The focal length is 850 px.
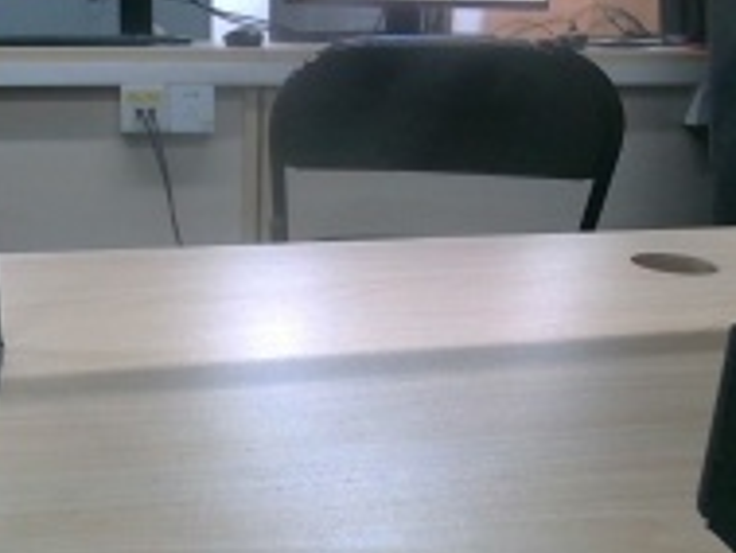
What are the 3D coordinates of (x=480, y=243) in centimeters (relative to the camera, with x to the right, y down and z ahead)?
(7.5, -2.2, 60.8)

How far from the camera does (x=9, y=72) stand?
4.618 ft

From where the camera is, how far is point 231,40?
5.475 feet

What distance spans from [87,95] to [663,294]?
4.011ft

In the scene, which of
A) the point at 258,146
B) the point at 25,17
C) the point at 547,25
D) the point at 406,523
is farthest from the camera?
the point at 25,17

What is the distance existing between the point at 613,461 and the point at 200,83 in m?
1.349

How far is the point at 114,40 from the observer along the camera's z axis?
5.409 ft

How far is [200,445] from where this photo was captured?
0.955 feet

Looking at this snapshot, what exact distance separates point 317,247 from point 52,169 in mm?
1083

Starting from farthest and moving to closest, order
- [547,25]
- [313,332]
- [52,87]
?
[547,25]
[52,87]
[313,332]

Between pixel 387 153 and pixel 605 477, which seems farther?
pixel 387 153

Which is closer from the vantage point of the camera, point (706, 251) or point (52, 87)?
point (706, 251)

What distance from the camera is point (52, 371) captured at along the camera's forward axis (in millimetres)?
344

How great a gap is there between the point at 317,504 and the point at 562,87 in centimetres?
89.7

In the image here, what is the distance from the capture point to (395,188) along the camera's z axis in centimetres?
163.1

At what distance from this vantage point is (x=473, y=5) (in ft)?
6.427

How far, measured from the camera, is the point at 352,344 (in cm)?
39.8

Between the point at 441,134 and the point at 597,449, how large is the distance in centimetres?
84.4

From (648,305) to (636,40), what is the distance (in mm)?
1603

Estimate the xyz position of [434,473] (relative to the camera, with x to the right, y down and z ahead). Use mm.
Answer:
(21, 65, 286)

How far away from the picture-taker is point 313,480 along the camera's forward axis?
10.85 inches

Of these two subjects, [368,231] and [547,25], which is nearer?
[368,231]

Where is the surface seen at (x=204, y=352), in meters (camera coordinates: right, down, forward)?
(-0.075, 0.035, 0.379)
